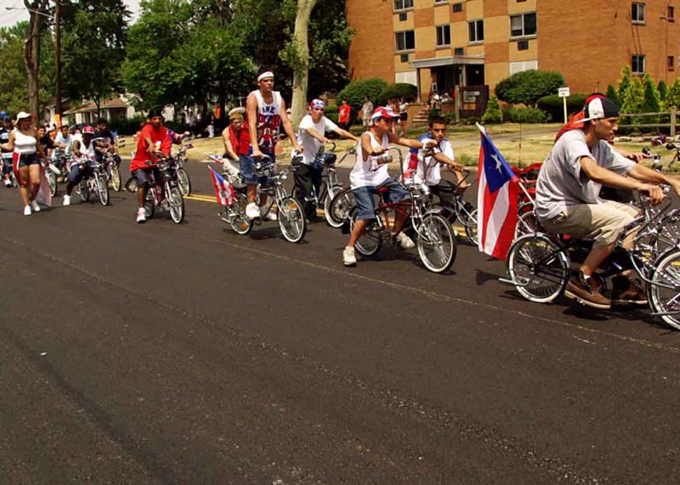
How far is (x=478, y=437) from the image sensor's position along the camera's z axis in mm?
4305

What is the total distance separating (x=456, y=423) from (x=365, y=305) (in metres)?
2.77

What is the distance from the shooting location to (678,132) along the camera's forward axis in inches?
959

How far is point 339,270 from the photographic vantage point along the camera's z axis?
8719 mm

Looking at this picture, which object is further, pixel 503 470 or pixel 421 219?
pixel 421 219

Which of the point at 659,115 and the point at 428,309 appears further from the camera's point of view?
the point at 659,115

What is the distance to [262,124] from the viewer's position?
34.9ft

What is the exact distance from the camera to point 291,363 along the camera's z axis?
5699mm

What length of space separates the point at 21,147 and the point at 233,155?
586 centimetres

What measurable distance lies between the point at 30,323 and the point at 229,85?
163ft

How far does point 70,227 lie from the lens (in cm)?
1301

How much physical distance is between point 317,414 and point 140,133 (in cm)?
903

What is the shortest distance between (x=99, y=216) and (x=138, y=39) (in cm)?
4194

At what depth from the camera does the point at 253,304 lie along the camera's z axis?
7.41 meters

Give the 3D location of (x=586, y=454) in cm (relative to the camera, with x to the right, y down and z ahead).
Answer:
(129, 111, 404)

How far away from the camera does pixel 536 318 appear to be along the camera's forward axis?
254 inches

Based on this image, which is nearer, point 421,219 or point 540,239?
point 540,239

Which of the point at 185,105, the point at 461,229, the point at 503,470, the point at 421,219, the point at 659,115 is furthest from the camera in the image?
the point at 185,105

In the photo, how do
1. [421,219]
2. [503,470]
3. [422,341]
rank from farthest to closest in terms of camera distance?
[421,219], [422,341], [503,470]

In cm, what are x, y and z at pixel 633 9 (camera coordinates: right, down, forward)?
(1611, -1277, 4238)

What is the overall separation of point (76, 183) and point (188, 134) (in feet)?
15.7

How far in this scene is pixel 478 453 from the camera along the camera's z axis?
4.12 meters

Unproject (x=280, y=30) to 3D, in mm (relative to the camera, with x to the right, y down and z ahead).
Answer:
(-4011, -14223, 51719)
